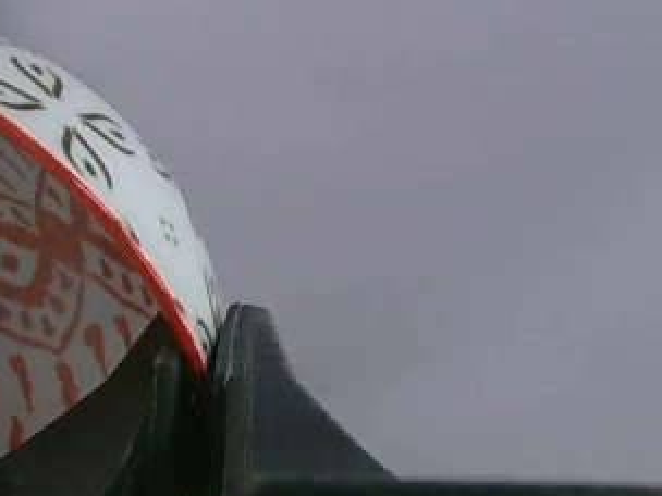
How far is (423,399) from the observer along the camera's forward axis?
695 millimetres

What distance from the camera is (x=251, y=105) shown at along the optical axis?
69.8 cm

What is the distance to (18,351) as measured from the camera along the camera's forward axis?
0.587 feet

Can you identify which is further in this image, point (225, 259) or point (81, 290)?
point (225, 259)

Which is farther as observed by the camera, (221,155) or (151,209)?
(221,155)

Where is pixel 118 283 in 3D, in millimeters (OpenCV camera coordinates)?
(-42, 7, 166)

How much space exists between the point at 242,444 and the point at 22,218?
0.334ft

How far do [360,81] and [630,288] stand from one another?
254 millimetres

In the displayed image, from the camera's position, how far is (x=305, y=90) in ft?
2.25

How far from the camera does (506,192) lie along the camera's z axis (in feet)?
2.16

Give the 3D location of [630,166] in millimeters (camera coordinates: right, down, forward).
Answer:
(215, -60, 635)

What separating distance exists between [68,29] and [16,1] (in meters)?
0.06

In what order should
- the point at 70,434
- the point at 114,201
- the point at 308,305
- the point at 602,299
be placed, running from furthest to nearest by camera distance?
the point at 308,305
the point at 602,299
the point at 114,201
the point at 70,434

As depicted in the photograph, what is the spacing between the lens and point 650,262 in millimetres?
641

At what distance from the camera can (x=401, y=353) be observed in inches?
27.35

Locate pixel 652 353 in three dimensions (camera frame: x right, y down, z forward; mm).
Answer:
(233, 77, 649)

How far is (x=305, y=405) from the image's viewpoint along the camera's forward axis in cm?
9.8

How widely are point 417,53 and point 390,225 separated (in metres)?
0.14

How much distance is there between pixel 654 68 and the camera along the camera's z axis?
62.2cm

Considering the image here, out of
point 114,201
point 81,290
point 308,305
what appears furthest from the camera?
point 308,305

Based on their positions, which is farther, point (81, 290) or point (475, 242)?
point (475, 242)

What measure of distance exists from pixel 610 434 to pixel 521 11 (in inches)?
12.68

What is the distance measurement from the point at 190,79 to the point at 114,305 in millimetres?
565
